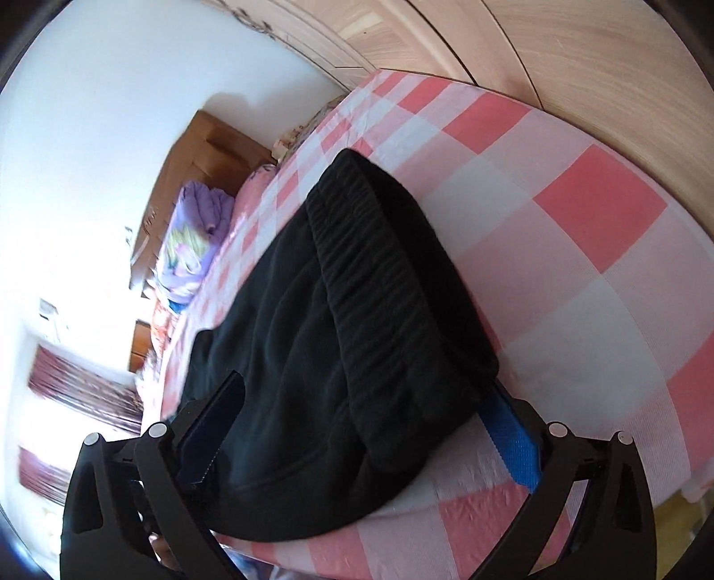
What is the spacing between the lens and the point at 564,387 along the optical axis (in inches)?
2.89

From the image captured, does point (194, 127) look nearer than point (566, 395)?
No

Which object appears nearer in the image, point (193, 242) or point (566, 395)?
point (566, 395)

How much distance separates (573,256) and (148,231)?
237.8 centimetres

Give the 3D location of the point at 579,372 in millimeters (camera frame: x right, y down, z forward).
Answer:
(78, 27, 71)

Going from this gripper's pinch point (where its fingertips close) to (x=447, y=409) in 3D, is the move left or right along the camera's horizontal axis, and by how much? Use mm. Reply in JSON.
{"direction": "right", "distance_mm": 29}

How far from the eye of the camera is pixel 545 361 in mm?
83

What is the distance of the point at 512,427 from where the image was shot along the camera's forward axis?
70 mm

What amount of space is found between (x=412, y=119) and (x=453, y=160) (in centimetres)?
8.8

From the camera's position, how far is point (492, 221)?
0.392 ft

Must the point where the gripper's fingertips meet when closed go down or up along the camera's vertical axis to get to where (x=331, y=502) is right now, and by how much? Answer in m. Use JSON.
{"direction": "down", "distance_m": 0.073}

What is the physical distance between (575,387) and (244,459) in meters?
0.226

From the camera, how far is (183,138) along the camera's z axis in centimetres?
127.2

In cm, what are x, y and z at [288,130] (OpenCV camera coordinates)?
(-45.7, -107.7, 151.2)

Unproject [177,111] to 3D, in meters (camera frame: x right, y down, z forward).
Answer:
(-1.158, -1.181, 1.171)

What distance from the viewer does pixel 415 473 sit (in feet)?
0.336

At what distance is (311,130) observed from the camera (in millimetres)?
1323

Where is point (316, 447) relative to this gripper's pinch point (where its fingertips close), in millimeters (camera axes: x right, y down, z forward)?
(-25, 49, 8)

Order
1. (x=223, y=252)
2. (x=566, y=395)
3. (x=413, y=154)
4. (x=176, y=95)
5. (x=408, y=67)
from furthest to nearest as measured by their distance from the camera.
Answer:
(x=176, y=95), (x=223, y=252), (x=408, y=67), (x=413, y=154), (x=566, y=395)

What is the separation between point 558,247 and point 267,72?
6.031 ft

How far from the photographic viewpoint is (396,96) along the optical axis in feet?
0.804

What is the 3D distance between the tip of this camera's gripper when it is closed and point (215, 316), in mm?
377

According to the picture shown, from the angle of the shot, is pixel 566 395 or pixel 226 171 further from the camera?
pixel 226 171

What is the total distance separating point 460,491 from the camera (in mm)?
85

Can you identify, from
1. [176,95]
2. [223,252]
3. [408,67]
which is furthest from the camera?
[176,95]

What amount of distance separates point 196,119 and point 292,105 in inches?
24.47

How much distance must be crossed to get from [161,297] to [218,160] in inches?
36.46
